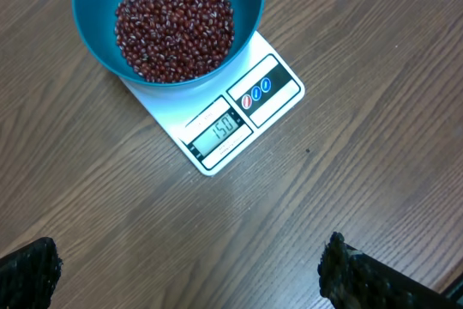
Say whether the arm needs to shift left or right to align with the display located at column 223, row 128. Right.
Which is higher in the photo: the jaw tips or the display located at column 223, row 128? The display located at column 223, row 128.
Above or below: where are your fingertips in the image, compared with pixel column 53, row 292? Above.
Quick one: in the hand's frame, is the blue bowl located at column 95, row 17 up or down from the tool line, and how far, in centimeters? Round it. Up by 7 centimeters.
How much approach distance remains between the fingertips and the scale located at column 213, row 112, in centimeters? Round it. 23 centimeters.
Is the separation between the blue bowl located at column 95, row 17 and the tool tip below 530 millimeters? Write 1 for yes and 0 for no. 1
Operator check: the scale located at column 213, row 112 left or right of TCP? Right.
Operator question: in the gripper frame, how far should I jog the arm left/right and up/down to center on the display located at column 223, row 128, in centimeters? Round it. Right by 3 centimeters / down by 4 centimeters.
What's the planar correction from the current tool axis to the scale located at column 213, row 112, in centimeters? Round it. Right by 2 centimeters / down by 2 centimeters.
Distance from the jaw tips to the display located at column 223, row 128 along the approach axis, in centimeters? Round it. 22 centimeters.
